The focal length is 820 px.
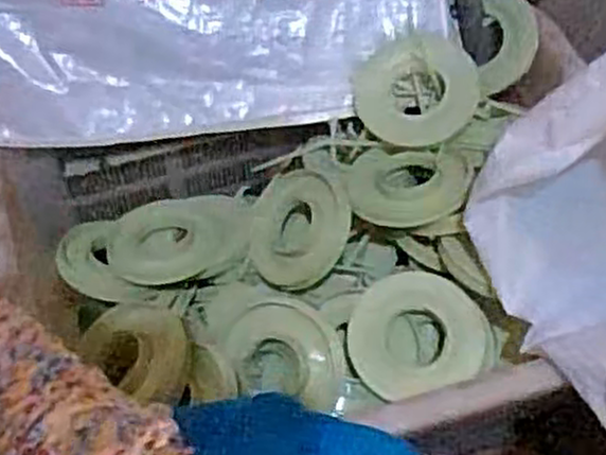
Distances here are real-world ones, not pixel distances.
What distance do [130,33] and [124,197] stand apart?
18.7cm

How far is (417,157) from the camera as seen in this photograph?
86.6 cm

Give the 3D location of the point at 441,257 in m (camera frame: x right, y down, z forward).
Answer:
(0.140, 0.030, 0.835)

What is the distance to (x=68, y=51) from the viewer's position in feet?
2.86

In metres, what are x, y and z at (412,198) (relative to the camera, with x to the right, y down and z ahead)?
(0.113, -0.030, 0.850)

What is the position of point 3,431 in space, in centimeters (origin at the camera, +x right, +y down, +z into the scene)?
(-13.3, 9.0, 35.8)

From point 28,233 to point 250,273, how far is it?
25.3 centimetres

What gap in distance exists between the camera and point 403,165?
87.5 cm

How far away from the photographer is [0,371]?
37.0cm

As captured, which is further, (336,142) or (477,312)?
(336,142)

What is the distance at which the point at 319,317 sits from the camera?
30.86 inches

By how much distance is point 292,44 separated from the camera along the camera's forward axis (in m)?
0.90

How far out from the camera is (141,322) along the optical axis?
0.78m

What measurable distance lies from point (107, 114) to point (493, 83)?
16.68 inches

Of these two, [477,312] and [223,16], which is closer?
[477,312]

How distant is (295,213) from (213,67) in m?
0.18

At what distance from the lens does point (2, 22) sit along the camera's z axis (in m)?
0.86

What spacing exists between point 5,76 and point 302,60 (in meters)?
0.32

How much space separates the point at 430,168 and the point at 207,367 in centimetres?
31.2

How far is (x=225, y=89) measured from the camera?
89.0 centimetres
